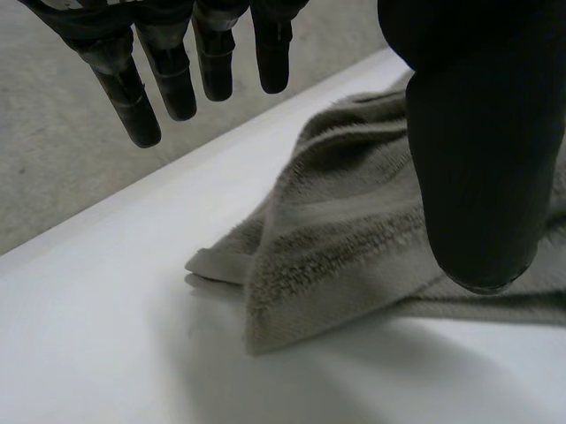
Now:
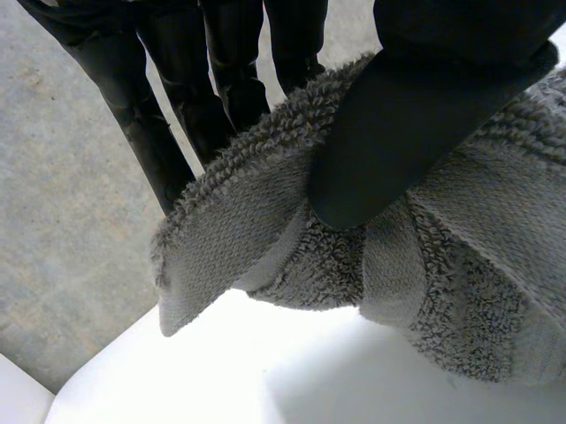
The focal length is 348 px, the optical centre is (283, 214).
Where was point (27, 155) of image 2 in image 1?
out of view
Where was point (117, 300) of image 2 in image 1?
out of view
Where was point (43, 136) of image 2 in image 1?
out of view
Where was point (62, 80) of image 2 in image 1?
out of view
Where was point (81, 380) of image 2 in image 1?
out of view
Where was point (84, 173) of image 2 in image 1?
out of view
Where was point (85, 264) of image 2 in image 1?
out of view
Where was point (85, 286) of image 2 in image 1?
out of view
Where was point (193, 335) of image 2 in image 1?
out of view
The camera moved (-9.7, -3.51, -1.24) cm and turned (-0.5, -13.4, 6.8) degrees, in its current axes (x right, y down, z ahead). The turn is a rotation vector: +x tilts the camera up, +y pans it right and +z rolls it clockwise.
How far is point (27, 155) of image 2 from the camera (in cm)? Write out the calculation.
Match in image 1: out of view, so can't triangulate
Estimated depth ≈ 54.9 cm
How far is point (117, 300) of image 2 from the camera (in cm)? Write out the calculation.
Match in image 1: out of view, so can't triangulate
Estimated depth ≈ 62.5 cm
